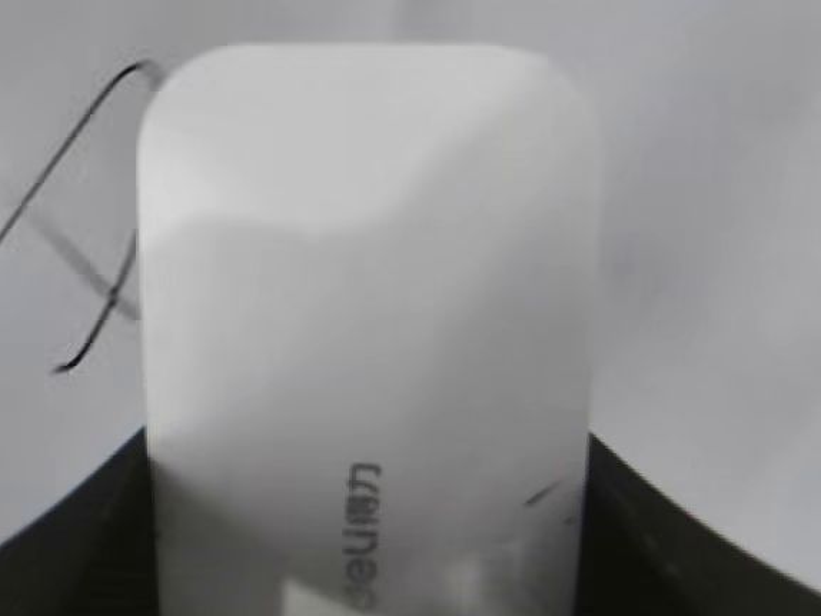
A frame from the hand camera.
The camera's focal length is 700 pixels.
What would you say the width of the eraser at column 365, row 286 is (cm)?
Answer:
Approximately 6.1cm
